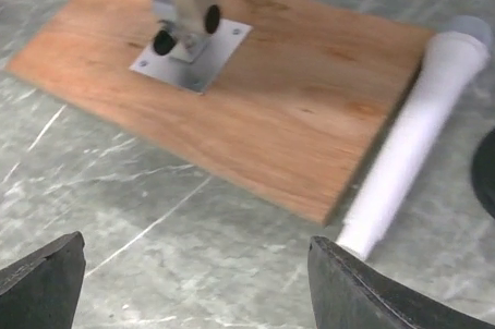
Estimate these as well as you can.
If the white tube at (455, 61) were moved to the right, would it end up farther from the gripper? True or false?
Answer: true
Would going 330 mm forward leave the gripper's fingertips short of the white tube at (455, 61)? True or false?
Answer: false
